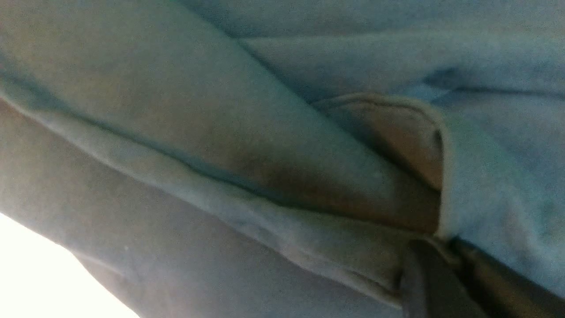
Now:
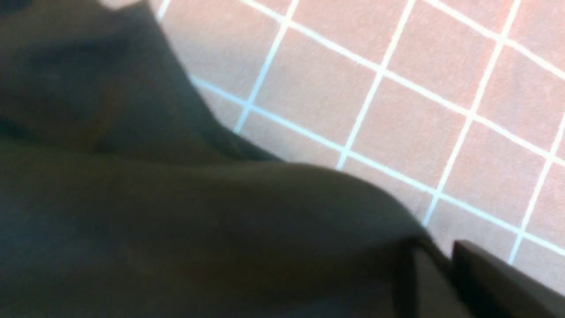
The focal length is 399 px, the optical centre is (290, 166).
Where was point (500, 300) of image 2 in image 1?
on the gripper
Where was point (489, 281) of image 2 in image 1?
on the gripper
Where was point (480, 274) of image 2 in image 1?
on the gripper
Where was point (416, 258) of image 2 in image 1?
on the gripper
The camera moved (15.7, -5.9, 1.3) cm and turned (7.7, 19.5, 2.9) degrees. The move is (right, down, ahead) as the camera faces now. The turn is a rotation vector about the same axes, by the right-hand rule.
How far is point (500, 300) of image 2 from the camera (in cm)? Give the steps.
Same point in image 1: it moves with the camera, so can't triangulate
Estimated depth ≈ 8.5 cm
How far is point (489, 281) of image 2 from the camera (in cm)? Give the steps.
Same point in image 1: it moves with the camera, so can't triangulate
Estimated depth ≈ 9.0 cm
